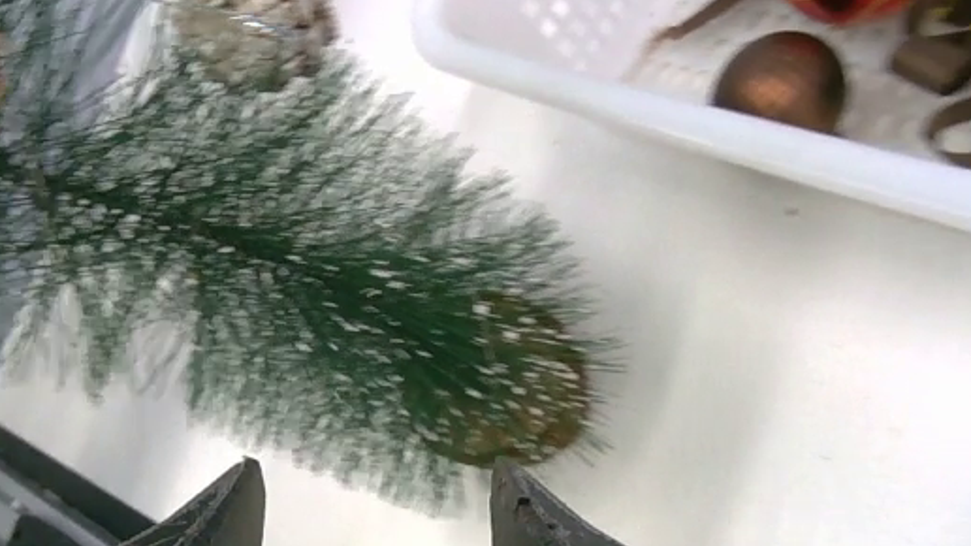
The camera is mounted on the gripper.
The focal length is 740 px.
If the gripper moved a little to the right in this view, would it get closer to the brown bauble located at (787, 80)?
Yes
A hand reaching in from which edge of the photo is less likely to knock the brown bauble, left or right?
Left
